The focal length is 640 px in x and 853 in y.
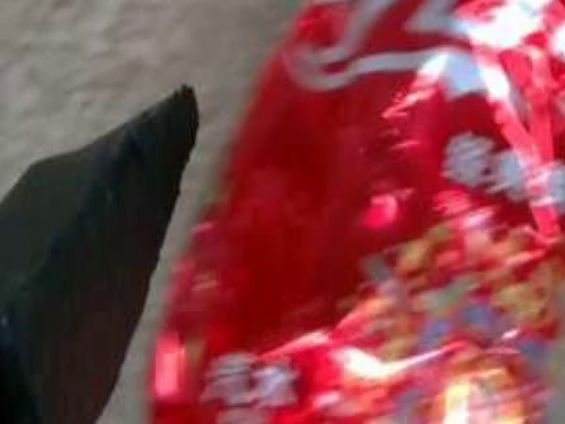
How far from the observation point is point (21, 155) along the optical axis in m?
0.155

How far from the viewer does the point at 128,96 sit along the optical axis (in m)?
0.152

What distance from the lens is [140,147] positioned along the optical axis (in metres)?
0.107

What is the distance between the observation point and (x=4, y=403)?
8.0 centimetres

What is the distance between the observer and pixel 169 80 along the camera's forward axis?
0.496 feet

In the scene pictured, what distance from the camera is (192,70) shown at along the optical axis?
15.0 centimetres

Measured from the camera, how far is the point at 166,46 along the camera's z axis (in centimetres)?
15.1

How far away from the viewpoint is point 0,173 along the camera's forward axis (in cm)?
15.6

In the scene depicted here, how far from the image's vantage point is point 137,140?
10.7 centimetres
